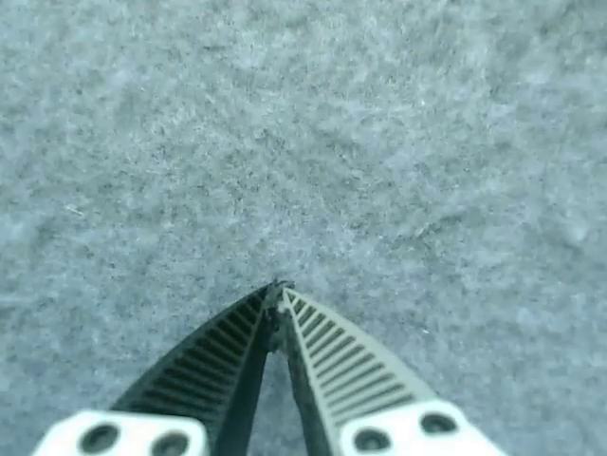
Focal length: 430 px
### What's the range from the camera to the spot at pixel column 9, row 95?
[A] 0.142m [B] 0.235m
A

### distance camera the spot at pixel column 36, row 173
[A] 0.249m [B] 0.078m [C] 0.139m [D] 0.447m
C

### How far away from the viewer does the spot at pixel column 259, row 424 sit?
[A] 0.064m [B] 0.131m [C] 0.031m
B

